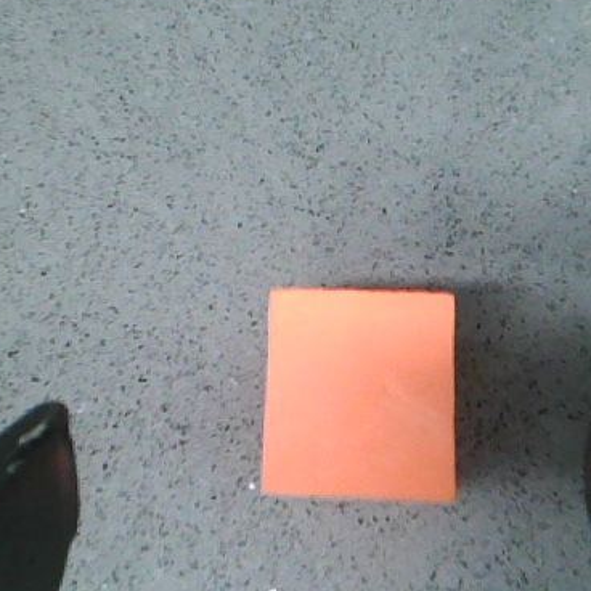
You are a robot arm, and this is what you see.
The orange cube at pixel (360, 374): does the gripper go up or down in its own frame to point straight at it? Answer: down
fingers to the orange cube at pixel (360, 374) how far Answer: 128 mm
